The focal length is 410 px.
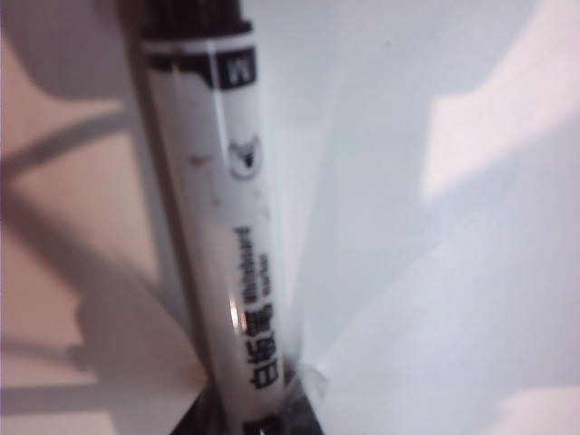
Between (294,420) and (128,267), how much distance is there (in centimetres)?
4.5

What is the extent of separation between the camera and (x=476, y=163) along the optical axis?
0.080 metres

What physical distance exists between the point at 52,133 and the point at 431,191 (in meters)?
0.070

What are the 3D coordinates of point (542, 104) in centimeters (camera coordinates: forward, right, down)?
(7.5, 4.5, -2.0)

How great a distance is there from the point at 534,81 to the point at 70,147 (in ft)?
0.269

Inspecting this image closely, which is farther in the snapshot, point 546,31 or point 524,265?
point 524,265

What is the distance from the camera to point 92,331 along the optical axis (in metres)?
0.092

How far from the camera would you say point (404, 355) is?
10.5 centimetres

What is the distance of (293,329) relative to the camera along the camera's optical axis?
3.81 inches

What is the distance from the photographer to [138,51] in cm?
6.5

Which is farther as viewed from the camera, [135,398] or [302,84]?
[135,398]

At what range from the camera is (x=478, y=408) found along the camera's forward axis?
0.384ft

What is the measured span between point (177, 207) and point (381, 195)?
40 millimetres

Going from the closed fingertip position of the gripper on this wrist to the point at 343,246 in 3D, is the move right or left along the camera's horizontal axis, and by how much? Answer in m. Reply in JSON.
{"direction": "right", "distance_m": 0.019}

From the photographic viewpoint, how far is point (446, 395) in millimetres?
113

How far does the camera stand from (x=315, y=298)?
3.67 inches

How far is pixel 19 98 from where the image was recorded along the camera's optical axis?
0.223 feet

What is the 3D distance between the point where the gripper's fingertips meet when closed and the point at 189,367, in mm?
17

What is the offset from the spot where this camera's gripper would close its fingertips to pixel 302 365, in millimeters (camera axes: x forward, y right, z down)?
(8, 11, 0)

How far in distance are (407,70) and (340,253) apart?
0.038 meters

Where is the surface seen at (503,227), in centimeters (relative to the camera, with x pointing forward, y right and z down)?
(8.7, 4.4, 0.2)

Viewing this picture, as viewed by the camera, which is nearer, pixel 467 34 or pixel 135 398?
pixel 467 34

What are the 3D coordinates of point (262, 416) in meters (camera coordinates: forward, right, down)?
(0.082, -0.006, 0.039)

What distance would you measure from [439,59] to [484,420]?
0.104m
